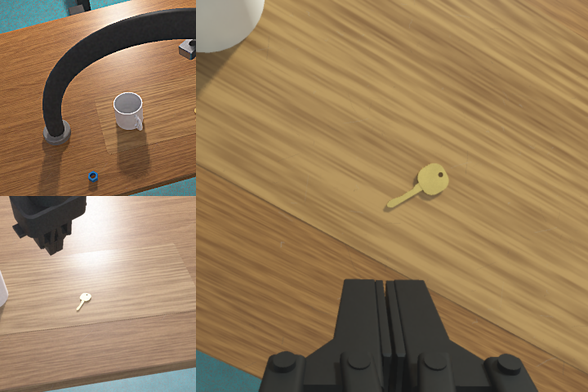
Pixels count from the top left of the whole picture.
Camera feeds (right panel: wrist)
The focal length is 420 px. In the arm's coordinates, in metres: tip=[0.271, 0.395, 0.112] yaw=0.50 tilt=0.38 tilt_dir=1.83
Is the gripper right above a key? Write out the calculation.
Key: at (425, 183)
Going straight down, the gripper lands at: (338, 240)
Offset right in the picture ≈ 0.066 m
Offset up in the picture ≈ 0.044 m
Picture right, in the arm's axes = (cos(yaw), sin(yaw)) = (cos(0.50), sin(0.50)) = (0.878, 0.479)
Picture up, in the arm's axes = (-sin(yaw), cos(yaw)) = (-0.479, 0.878)
Move = offset right × picture right + offset up × picture up = 0.066 × (0.878, 0.479) + 0.044 × (-0.479, 0.878) = (0.037, 0.070) m
Target = tip + move = (0.271, 0.395) + (0.037, 0.070) = (0.308, 0.465) m
Distance to move = √(0.037² + 0.070²) = 0.079 m
Lined up (within 0.02 m)? 0.079 ≥ 0.02, so no
